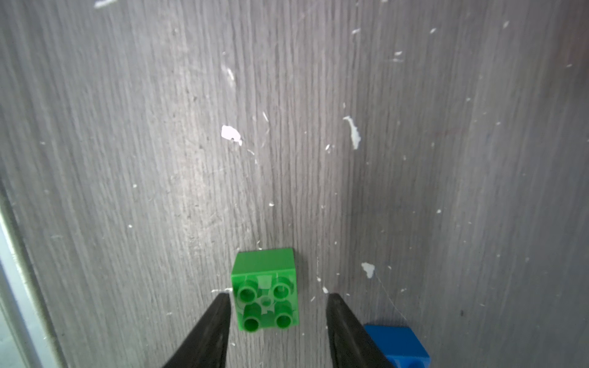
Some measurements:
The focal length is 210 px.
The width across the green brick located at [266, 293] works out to 30 millimetres.
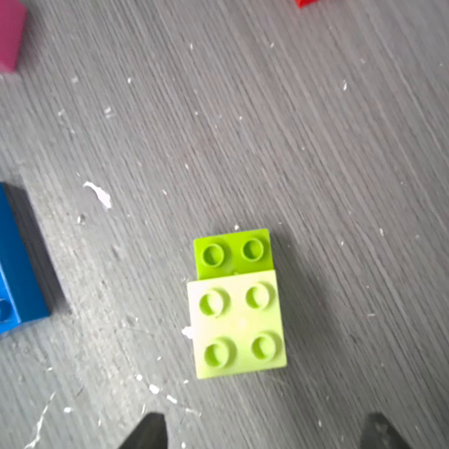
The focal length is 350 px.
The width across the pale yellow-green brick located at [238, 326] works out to 30 millimetres.
